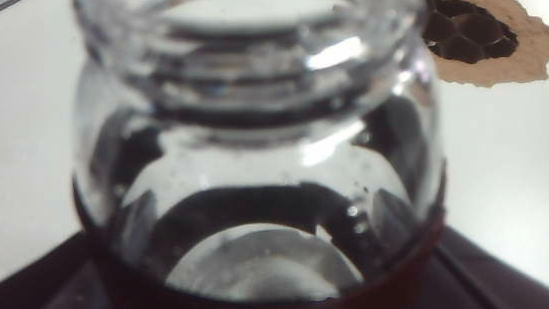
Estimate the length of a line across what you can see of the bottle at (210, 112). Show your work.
Actual size ≈ 17.0 cm
Edge pixels: (75, 112), (437, 112)
Size in the image = 437 − 75 = 362 px
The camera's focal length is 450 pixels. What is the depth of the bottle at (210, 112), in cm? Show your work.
Distance from the camera = focal length × actual size / size in the image = 450 × 17.0 / 362 = 21.1 cm
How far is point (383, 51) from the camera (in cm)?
22.7
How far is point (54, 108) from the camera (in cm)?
22.4
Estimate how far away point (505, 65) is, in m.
0.21
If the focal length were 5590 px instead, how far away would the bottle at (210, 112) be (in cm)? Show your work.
Distance from the camera = focal length × actual size / size in the image = 5590 × 17.0 / 362 = 262.5 cm
